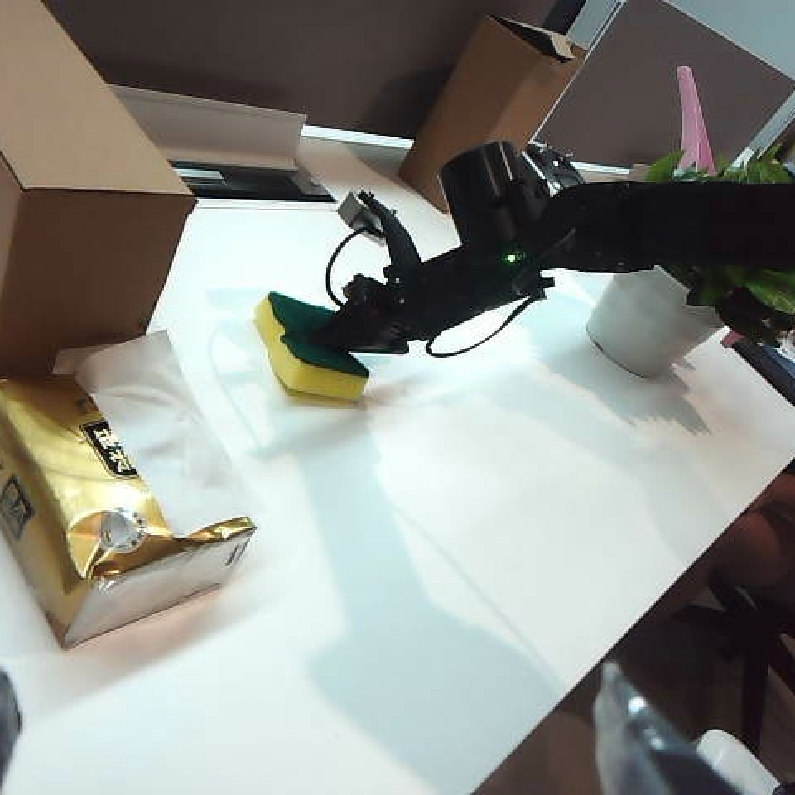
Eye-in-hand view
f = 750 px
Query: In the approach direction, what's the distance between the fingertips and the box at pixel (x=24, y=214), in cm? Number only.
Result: 27.8
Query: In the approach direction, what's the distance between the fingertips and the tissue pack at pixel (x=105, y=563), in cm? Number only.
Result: 20.9
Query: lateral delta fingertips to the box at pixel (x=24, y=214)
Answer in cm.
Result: left by 15.6
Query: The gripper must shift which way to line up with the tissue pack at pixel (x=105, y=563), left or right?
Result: left
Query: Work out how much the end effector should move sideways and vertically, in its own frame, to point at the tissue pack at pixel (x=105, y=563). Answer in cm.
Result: left by 12.2 / down by 16.2
